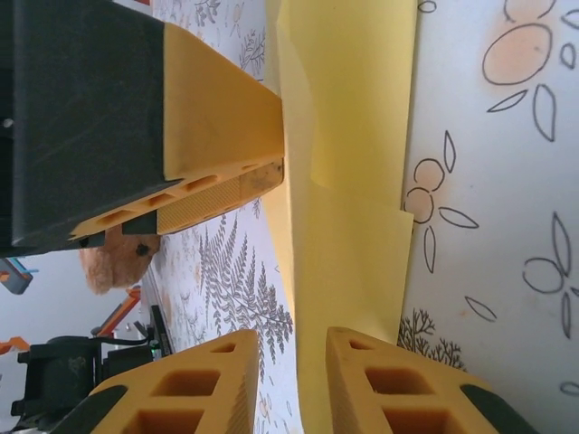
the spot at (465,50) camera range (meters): 0.077
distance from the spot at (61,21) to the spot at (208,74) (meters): 0.032
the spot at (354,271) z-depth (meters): 0.108
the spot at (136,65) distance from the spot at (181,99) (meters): 0.012
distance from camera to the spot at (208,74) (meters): 0.082
